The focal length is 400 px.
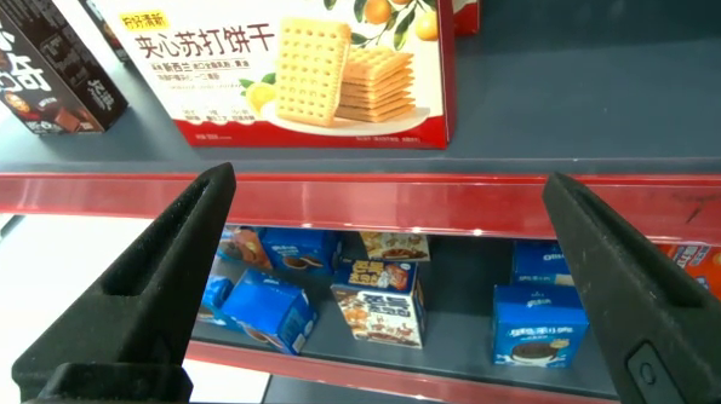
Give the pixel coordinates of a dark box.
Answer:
[43,53]

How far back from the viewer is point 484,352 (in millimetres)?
551

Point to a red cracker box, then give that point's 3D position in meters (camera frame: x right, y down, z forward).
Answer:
(297, 59), at (-0.035, -0.079, 0.220)

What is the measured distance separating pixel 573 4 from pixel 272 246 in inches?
20.45

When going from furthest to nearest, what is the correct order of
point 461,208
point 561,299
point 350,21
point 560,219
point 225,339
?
point 225,339, point 561,299, point 461,208, point 350,21, point 560,219

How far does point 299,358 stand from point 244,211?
0.384 m

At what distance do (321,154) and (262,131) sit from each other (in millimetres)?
45

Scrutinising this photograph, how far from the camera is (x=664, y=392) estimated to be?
7.5 centimetres

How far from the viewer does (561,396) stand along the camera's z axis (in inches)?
19.78

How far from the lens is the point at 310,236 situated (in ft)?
2.068

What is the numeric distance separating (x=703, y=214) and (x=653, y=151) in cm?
4.1

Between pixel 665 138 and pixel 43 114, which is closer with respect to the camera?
pixel 665 138

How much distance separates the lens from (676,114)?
231mm

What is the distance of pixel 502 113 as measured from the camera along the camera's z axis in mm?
260

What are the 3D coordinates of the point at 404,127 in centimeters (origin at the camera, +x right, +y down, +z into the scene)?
(2.6, -4.5, 24.0)

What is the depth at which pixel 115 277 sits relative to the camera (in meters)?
0.081

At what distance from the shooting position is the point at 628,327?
0.085 m

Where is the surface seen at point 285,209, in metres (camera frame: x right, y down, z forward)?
(-0.053, 0.005, 0.278)

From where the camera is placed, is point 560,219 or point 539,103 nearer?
point 560,219
